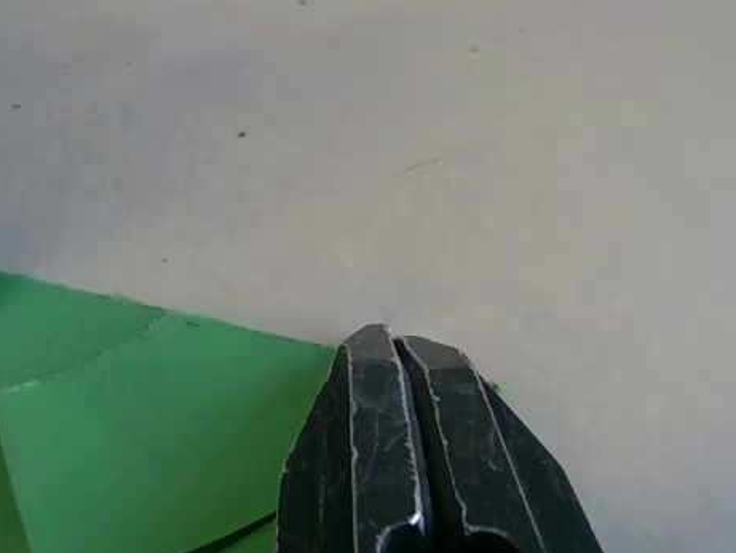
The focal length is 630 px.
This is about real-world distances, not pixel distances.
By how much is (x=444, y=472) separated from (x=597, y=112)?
0.11 m

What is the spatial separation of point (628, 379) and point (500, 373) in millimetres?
21

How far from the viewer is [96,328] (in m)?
0.10

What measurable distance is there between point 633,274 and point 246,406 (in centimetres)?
7.5

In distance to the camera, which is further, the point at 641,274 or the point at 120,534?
the point at 641,274

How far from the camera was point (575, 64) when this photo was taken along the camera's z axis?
152 mm

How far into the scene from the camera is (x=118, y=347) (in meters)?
0.10

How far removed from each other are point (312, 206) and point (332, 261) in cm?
1.4

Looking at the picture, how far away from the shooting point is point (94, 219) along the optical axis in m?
0.12

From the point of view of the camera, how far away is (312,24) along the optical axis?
0.16m

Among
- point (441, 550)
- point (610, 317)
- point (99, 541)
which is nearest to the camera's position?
point (441, 550)

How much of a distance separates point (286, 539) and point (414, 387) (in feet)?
0.08

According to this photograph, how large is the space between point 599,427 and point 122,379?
7.7cm

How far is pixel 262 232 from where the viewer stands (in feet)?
0.40

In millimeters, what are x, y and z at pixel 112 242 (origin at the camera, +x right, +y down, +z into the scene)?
(-50, -7, 121)

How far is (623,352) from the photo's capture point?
0.11m

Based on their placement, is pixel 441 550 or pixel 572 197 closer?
pixel 441 550

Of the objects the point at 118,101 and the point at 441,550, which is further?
the point at 118,101

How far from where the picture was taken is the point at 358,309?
114 millimetres

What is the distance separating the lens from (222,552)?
84mm

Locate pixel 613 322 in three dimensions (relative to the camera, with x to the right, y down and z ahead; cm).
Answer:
(4.4, 0.8, 11.2)

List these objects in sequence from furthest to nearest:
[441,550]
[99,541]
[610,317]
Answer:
[610,317]
[99,541]
[441,550]

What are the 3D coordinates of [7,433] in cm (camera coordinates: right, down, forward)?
(-5.5, 2.4, 9.3)
